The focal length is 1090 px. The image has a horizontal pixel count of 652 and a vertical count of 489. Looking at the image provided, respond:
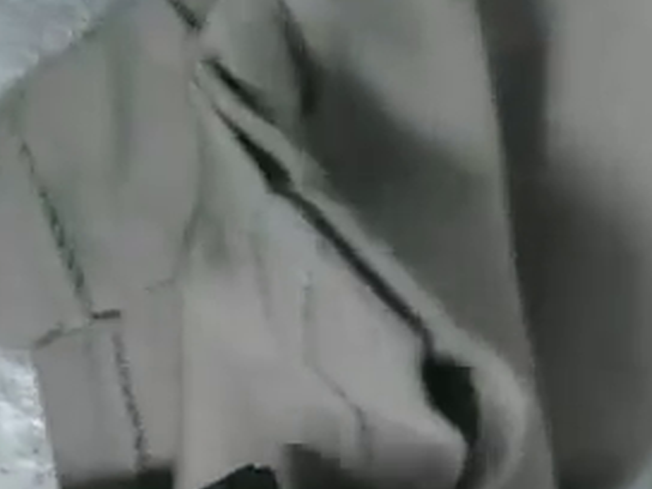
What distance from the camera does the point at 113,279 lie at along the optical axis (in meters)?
0.16

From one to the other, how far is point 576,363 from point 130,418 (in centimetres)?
6.7

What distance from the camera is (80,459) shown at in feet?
0.56

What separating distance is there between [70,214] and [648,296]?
3.24 inches

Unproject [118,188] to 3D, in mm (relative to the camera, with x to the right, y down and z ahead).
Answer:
(-29, -8, 151)

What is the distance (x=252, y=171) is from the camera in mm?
127

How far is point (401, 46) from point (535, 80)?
0.93 inches

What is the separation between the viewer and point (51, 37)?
145 millimetres

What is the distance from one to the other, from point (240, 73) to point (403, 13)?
20 mm

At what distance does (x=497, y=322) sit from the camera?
0.13 metres

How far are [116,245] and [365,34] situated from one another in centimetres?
5.1

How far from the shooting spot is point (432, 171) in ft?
0.42

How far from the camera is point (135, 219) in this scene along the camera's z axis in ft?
0.50

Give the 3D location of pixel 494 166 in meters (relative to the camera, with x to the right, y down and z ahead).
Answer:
(0.020, -0.009, 0.129)

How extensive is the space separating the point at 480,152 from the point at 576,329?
0.133ft

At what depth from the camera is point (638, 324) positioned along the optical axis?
0.509 ft

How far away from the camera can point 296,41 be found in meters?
0.13

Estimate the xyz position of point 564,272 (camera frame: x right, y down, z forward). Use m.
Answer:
(0.033, 0.004, 0.152)
